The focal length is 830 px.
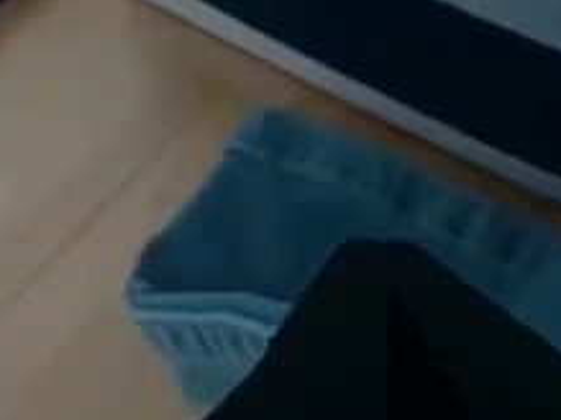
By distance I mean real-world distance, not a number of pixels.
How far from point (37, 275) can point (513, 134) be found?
0.15 metres

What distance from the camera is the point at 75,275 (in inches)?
10.42

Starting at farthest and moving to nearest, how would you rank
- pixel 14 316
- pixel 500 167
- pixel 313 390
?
pixel 14 316 → pixel 500 167 → pixel 313 390

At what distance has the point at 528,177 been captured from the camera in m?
0.22

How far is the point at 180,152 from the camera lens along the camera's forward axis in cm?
27.5

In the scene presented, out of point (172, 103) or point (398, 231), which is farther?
point (172, 103)

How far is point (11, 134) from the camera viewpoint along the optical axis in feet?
0.97

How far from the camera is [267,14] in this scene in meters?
0.23

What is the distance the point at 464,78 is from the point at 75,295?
0.460ft

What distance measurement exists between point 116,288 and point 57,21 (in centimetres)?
11.5

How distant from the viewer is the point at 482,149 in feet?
0.73

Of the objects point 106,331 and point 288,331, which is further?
point 106,331

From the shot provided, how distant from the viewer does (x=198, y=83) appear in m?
0.28

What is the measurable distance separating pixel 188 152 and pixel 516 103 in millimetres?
122

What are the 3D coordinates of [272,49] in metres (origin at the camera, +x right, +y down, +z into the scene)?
(-0.002, -0.050, 0.257)

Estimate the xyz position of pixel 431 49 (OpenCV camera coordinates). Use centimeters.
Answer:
(3.5, -3.7, 18.7)

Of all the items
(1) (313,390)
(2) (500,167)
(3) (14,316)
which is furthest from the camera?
(3) (14,316)

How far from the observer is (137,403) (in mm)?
242

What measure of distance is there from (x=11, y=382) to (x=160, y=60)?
118mm

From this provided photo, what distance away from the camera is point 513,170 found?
22.4cm

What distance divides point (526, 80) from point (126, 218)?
0.14 metres

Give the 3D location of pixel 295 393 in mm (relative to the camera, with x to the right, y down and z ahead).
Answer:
(1, 14, 68)

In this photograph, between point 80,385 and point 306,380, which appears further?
point 80,385
